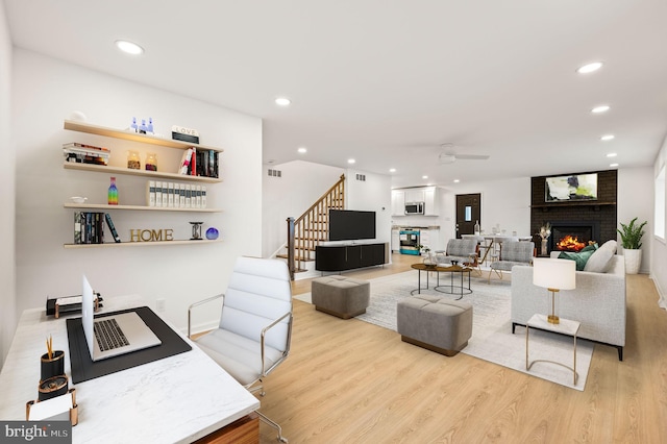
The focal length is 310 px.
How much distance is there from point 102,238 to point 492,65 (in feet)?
11.7

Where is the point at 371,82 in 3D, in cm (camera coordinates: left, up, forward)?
(-36, 131, 289)

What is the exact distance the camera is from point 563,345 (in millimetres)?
3059

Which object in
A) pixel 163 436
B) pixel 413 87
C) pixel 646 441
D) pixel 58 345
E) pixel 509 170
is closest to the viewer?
pixel 163 436

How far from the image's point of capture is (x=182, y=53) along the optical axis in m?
2.41

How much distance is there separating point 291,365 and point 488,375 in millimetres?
1656

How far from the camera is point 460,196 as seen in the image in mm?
10562

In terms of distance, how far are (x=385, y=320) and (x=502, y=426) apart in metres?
2.02

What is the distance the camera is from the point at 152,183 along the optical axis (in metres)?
2.83

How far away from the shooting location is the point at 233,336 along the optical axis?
2018 millimetres

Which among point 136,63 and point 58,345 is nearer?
point 58,345

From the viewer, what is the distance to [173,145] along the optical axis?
299 cm

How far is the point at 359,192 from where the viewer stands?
25.9 feet

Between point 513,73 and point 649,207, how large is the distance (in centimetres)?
750

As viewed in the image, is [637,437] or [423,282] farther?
[423,282]

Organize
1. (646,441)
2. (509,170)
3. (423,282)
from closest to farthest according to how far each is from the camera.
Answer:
(646,441) < (423,282) < (509,170)

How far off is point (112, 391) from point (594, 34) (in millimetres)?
3294

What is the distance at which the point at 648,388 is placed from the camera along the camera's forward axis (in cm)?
231

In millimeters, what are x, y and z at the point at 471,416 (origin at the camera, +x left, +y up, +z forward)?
(-909, -1280, 2012)

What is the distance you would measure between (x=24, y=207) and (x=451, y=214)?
10.6 m

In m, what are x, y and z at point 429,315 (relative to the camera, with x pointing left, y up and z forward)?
(-0.94, -0.91, 2.96)

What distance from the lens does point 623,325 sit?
2764mm

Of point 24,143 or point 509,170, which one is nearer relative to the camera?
point 24,143
